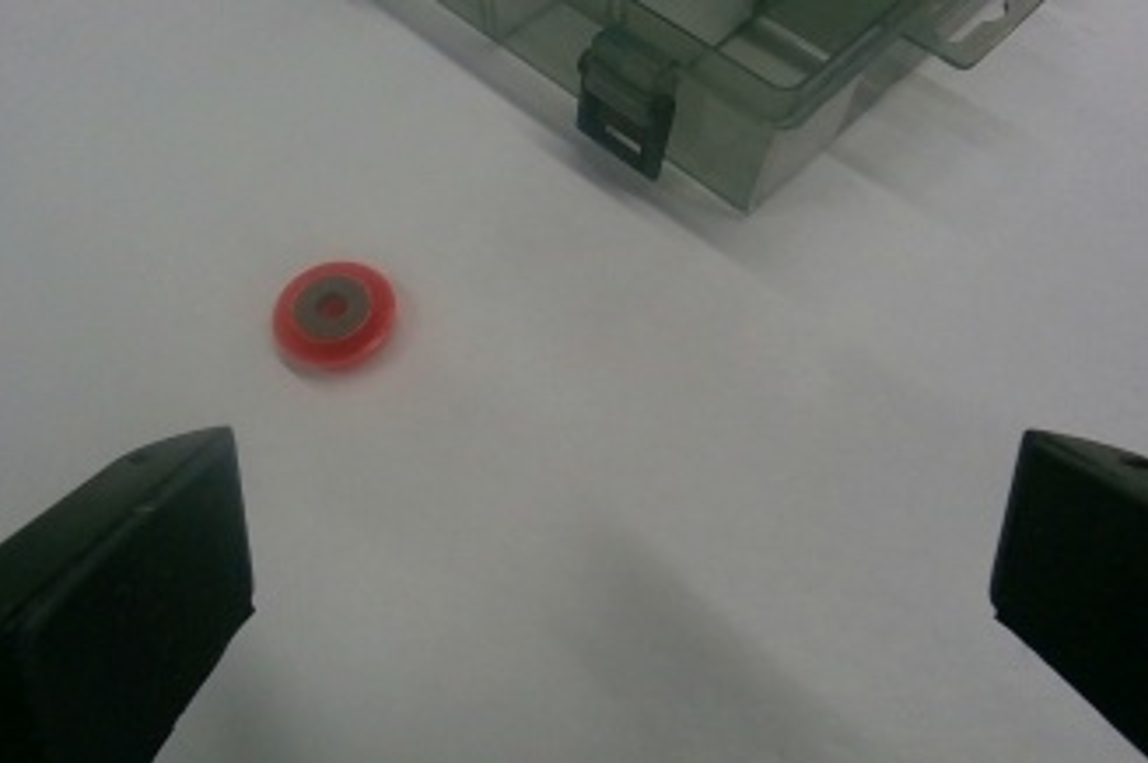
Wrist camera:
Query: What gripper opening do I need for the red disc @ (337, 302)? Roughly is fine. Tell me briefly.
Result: About 3 centimeters across.
